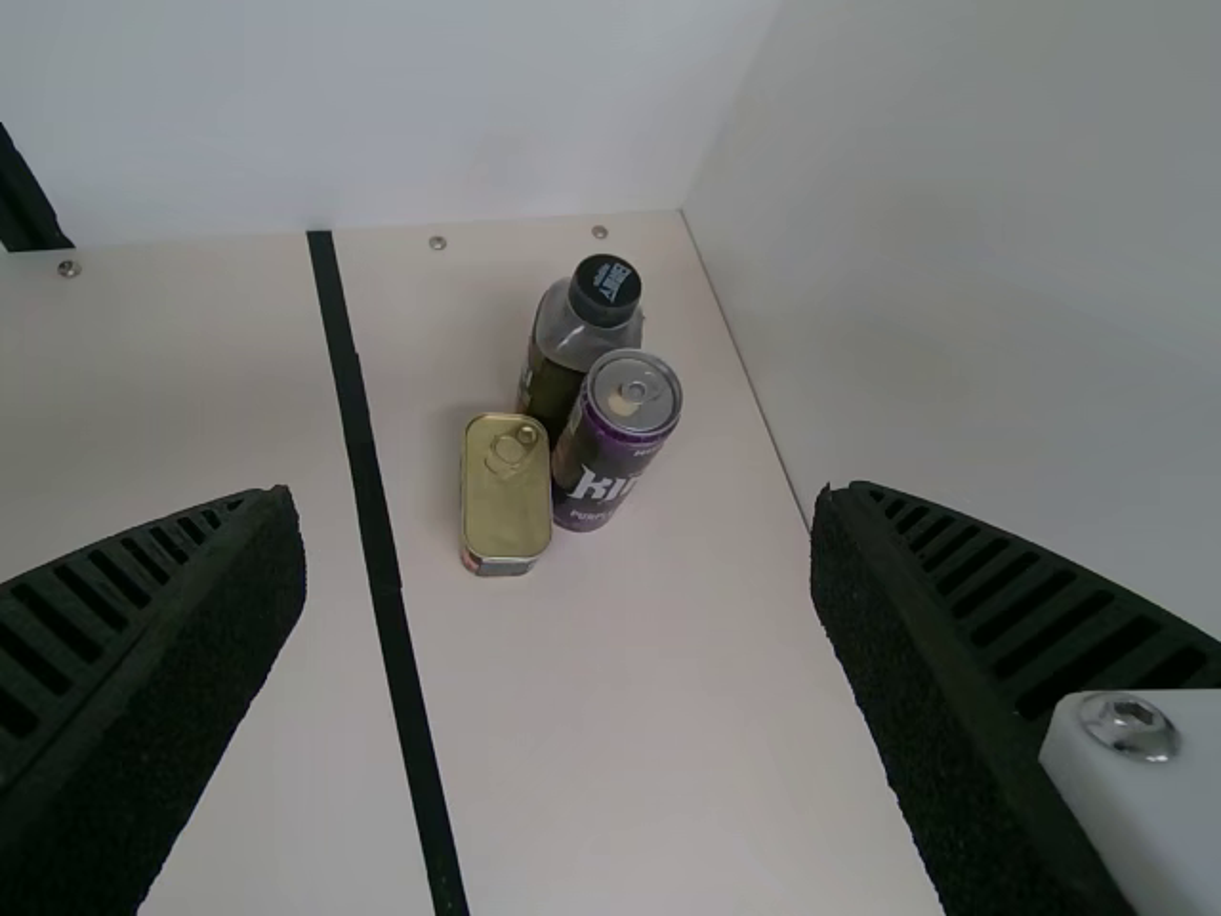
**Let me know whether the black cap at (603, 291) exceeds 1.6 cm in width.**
yep

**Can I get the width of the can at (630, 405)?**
Approximately 5.1 cm.

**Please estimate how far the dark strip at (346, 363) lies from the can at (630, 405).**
Estimated: 24.5 cm.

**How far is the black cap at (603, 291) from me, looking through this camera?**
I'd say 41.7 cm.

